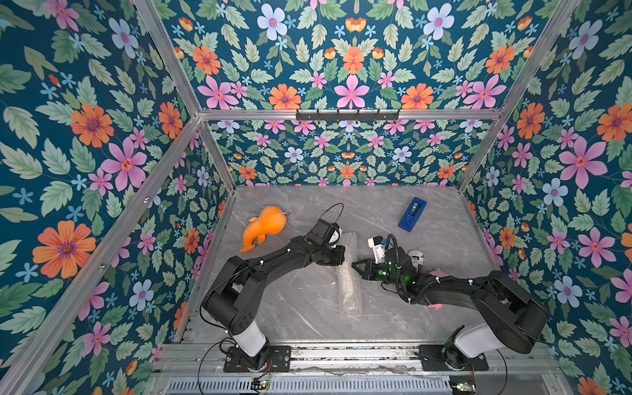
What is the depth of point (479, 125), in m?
1.009
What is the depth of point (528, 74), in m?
0.823
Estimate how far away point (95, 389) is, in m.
0.568
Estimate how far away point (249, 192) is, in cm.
122.3
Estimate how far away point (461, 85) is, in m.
0.878
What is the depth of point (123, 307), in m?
0.646
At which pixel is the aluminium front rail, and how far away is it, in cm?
(404, 359), 76.5 cm
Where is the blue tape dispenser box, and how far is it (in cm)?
(407, 222), 102.5 cm
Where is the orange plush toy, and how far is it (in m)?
(271, 220), 0.999 m
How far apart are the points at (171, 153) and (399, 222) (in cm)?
90.7
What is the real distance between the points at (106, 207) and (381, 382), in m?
0.885
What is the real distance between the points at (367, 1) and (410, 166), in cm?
67.7
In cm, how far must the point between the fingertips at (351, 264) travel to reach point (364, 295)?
13.0
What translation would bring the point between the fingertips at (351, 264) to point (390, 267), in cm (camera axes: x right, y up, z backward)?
10.2, 2.9, 16.1
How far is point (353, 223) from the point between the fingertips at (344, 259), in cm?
24.4
